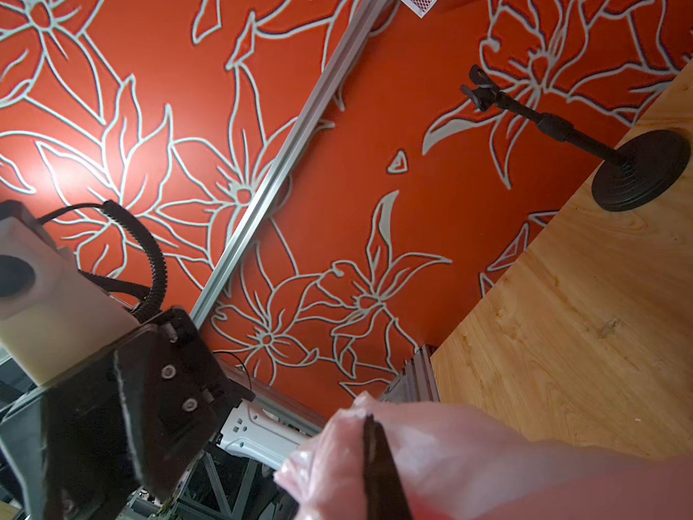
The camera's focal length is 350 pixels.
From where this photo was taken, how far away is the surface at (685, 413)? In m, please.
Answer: 0.281 meters
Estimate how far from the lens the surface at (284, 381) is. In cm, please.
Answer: 79.4 centimeters
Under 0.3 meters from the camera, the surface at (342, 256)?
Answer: no
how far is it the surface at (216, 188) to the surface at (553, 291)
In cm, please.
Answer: 57.3 centimeters
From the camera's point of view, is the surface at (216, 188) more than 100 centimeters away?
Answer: no
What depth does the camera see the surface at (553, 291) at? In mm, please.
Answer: 481 millimeters
